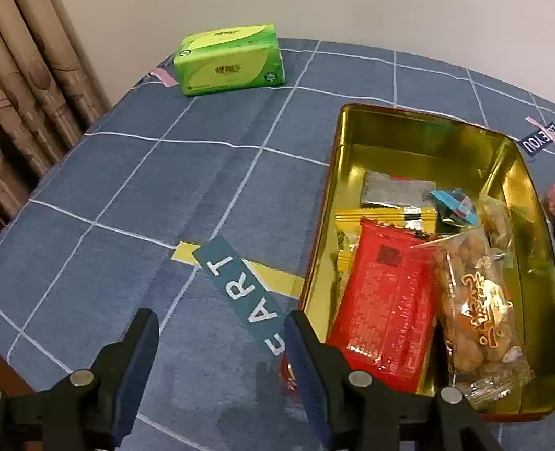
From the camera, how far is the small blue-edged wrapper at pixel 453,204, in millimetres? 219
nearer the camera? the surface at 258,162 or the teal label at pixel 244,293 teal label at pixel 244,293
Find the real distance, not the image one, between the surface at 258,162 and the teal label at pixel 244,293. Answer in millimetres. 133
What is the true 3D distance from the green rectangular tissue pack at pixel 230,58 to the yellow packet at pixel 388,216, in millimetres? 275
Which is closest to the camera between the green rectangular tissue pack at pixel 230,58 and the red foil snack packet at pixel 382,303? red foil snack packet
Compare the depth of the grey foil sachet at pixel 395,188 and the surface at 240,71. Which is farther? surface at 240,71
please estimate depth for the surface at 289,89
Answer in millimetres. 380
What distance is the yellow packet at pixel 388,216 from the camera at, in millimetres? 214
